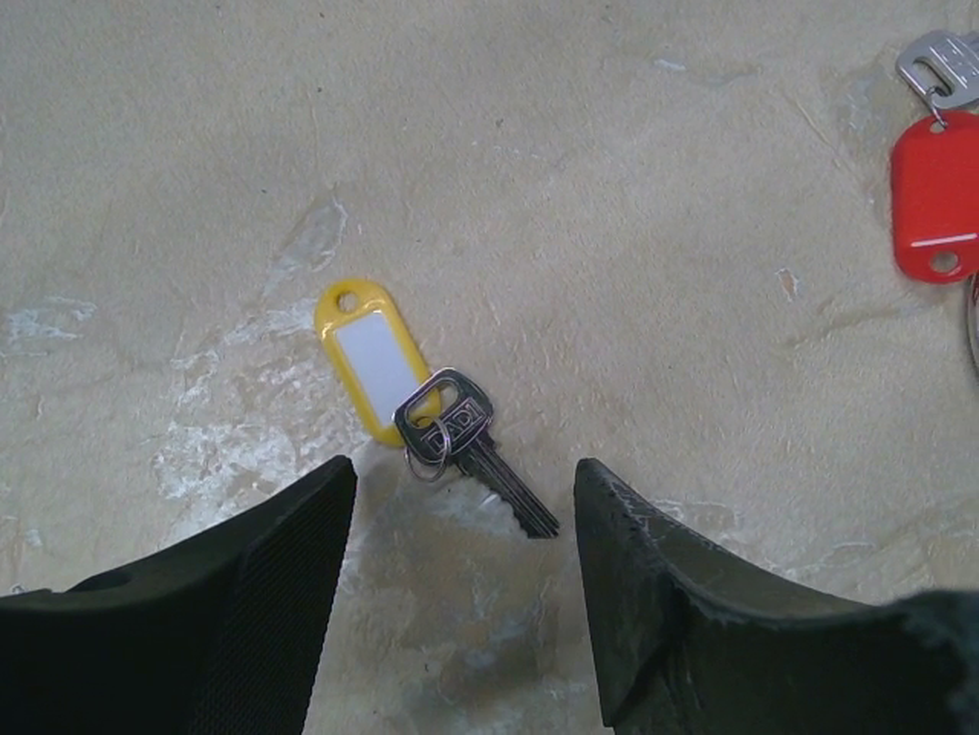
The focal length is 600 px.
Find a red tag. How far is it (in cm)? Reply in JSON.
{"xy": [933, 160], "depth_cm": 16.4}
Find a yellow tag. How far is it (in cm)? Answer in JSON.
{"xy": [364, 337], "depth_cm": 16.3}
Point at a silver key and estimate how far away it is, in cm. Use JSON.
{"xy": [456, 437], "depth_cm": 15.8}
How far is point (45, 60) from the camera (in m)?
0.17
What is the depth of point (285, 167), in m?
0.17
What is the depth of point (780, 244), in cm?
16.9
